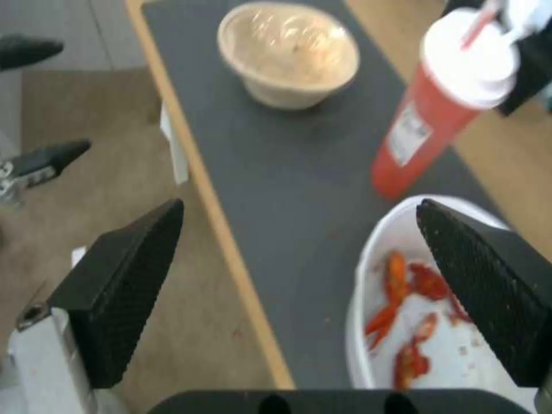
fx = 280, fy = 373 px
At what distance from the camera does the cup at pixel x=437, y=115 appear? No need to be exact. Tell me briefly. Depth: 295 mm.
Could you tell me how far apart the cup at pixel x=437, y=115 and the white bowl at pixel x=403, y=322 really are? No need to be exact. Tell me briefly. The distance is about 190 mm.
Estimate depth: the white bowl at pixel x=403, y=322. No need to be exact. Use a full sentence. The camera is 349 mm from the white bowl at pixel x=403, y=322.
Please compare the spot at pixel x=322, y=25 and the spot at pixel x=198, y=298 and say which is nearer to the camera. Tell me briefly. The spot at pixel x=322, y=25 is closer.
